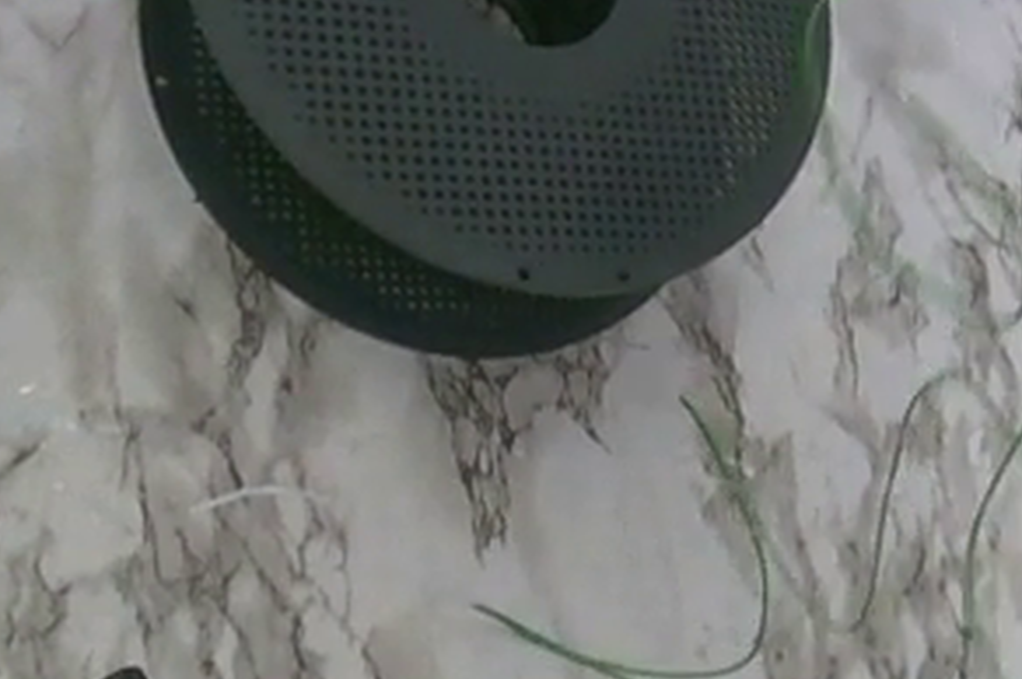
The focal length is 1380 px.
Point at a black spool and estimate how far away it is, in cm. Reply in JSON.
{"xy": [523, 159], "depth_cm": 37.3}
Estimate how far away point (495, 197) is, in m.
0.37
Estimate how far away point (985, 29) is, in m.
0.54
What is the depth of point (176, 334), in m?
0.40
